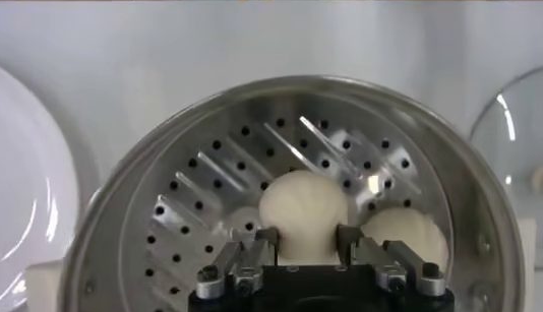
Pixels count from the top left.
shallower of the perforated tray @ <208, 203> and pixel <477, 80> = the perforated tray @ <208, 203>
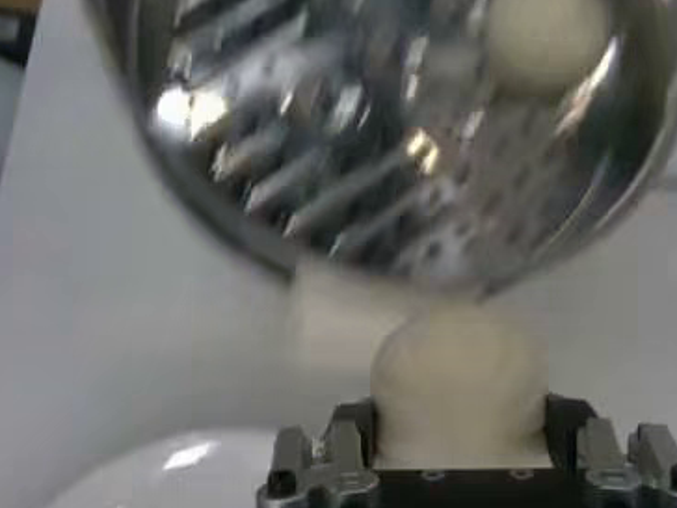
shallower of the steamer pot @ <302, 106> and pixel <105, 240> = the steamer pot @ <302, 106>
